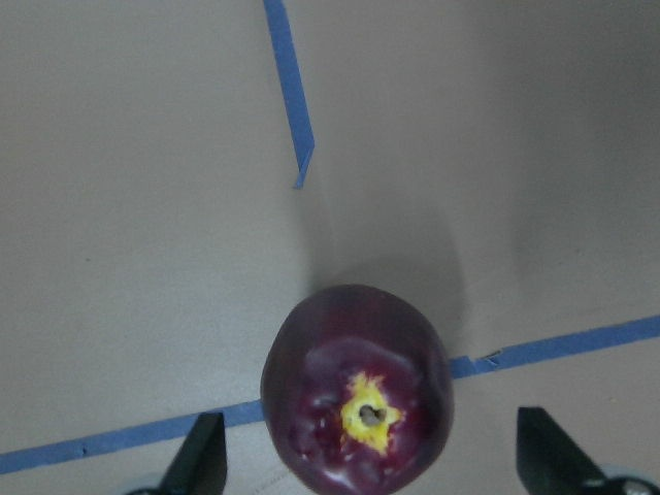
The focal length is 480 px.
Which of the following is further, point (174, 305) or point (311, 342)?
point (174, 305)

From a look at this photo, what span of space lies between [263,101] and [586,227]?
0.529 ft

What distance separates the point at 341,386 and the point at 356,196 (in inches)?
3.76

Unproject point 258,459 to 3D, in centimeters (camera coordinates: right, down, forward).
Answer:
(-3.5, 10.2, 23.0)

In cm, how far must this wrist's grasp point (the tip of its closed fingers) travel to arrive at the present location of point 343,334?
2.9

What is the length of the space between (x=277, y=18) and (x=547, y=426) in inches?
7.95

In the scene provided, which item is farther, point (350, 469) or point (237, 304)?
point (237, 304)

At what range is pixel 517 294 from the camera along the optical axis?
0.733 feet

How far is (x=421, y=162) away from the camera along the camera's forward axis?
224mm

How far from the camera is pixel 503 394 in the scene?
22.4 cm

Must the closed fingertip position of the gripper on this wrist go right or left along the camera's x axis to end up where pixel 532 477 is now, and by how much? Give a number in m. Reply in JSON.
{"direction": "right", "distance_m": 0.044}

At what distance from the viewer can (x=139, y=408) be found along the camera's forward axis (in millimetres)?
231

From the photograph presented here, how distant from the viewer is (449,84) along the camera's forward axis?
0.22m

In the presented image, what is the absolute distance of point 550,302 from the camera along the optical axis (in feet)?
0.73

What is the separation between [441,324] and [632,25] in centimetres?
16.4

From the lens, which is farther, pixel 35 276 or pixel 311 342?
pixel 35 276

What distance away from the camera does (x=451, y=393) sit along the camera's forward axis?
0.613 feet

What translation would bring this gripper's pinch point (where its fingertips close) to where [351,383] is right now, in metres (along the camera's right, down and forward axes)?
(-0.005, -0.012, 0.002)

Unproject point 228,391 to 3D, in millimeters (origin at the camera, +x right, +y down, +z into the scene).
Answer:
(-50, 69, 230)

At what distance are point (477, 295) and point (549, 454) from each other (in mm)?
107

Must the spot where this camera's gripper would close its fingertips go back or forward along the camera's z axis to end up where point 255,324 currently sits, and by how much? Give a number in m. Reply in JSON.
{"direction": "forward", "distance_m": 0.068}

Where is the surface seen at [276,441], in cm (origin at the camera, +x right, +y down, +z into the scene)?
(-2.0, 7.0, 17.2)

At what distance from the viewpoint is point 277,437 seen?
17.0 cm

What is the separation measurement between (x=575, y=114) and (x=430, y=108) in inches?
2.63

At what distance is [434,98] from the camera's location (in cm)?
22.3
